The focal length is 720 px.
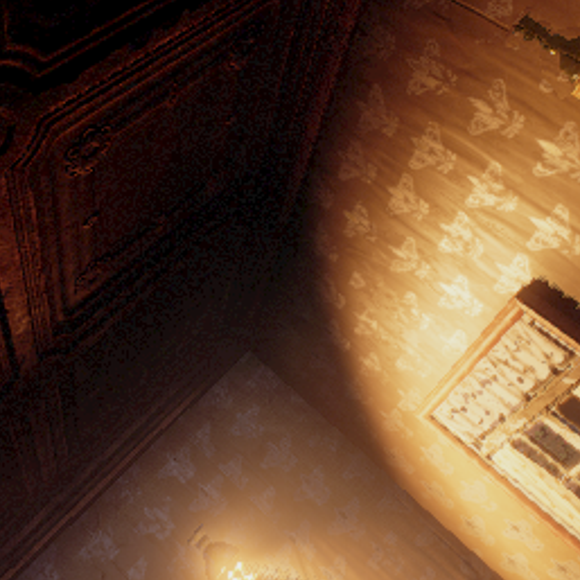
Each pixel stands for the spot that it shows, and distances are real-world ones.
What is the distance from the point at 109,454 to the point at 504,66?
4028mm

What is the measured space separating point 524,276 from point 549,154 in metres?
0.76

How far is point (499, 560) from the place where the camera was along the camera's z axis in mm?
5793

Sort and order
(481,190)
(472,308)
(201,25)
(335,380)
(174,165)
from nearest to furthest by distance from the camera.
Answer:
1. (201,25)
2. (174,165)
3. (481,190)
4. (472,308)
5. (335,380)

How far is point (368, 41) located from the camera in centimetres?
342

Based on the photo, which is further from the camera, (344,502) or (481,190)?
(344,502)

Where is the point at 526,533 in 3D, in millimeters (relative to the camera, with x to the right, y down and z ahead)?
(1478, 1507, 5322)

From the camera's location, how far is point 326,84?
3652mm

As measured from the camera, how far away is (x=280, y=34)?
3263 mm

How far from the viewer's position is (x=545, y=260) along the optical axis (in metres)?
3.67

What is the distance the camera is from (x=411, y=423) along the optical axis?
17.7 ft

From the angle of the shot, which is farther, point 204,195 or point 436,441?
point 436,441

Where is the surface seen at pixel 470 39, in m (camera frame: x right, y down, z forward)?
(0.76, -1.09, 3.09)

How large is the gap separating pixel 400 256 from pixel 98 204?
1.98 meters

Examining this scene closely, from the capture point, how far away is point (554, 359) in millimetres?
3993

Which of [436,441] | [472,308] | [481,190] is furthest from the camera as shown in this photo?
[436,441]

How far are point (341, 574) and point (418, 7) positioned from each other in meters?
4.10

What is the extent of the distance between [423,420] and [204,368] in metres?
1.88

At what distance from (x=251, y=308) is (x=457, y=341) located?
174cm

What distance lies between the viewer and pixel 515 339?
4.06 meters

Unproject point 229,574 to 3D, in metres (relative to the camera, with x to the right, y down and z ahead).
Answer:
(-0.46, 1.88, 5.31)

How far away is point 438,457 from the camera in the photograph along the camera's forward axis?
17.9 ft

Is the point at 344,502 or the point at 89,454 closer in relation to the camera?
the point at 89,454
